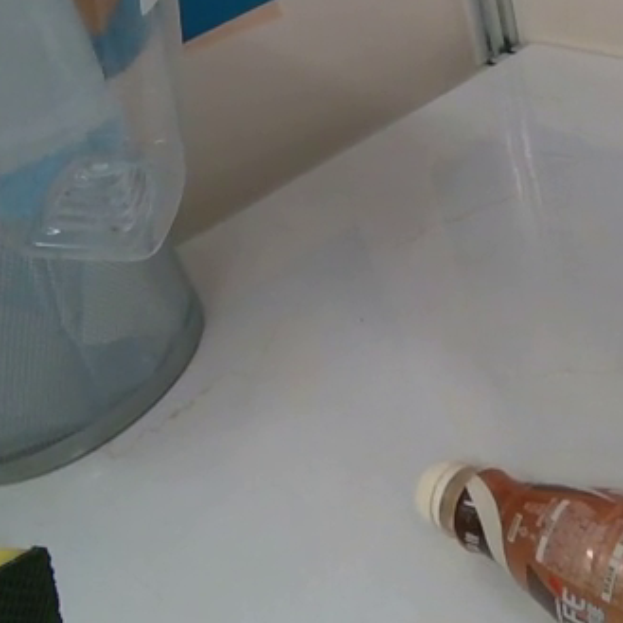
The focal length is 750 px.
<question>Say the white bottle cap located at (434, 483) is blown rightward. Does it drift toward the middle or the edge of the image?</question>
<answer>The edge</answer>
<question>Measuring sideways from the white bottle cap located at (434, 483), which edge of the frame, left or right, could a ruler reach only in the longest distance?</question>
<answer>Left</answer>
